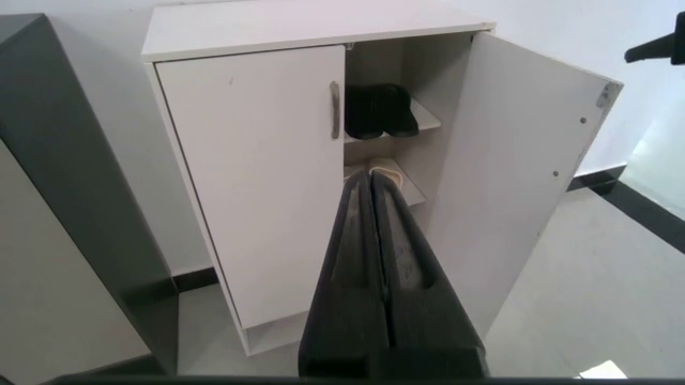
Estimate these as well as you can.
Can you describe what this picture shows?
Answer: A gripper points toward a white two-door cabinet with its right door open, showing shelves with a pair of black shoes and a light-coloured item inside.
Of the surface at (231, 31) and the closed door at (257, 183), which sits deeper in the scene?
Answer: the closed door at (257, 183)
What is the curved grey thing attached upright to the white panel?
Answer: A door handle
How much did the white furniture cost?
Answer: I can't tell from the photo.
